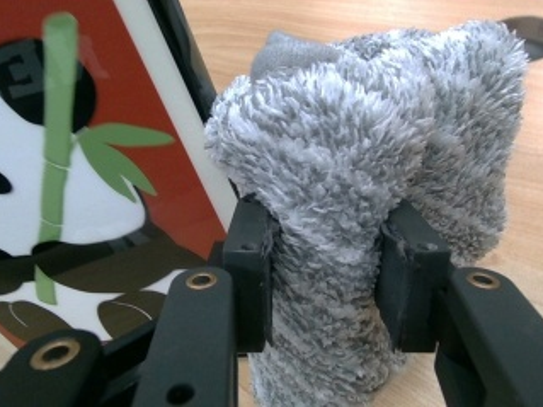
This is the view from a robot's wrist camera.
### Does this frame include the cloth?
Yes.

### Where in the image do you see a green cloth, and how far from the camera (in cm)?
The camera can't see the green cloth from here.

